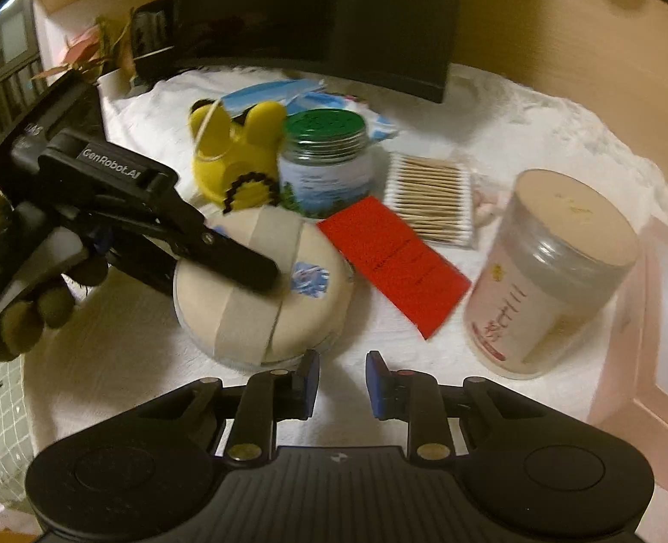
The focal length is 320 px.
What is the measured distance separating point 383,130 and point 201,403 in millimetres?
266

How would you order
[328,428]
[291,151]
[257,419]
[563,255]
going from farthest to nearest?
[291,151] → [328,428] → [563,255] → [257,419]

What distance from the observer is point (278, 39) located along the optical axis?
1.102 feet

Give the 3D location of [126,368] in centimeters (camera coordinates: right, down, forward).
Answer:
(-13.9, 6.3, 17.1)

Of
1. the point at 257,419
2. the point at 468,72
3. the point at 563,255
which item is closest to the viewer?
the point at 257,419

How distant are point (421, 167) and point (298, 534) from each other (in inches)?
10.28

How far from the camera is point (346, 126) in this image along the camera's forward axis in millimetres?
217

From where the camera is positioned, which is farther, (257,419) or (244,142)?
(244,142)

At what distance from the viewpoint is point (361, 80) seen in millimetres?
293

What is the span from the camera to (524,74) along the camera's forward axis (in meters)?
0.27

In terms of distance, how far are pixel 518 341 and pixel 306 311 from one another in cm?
11.0

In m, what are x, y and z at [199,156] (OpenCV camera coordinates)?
(-0.110, -0.096, 0.233)

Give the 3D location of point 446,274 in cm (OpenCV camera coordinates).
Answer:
(7.4, 0.1, 20.0)

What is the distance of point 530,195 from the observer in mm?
114

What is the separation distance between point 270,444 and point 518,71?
41.3 centimetres

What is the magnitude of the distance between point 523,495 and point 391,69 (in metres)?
0.33

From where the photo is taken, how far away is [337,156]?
21.3cm

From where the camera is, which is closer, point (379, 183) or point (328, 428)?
point (328, 428)

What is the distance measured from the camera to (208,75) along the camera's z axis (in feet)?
1.62

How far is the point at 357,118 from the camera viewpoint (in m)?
0.23

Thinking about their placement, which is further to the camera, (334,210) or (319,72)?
(319,72)

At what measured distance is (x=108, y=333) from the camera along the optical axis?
18.7 centimetres

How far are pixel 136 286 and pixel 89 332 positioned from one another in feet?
0.18
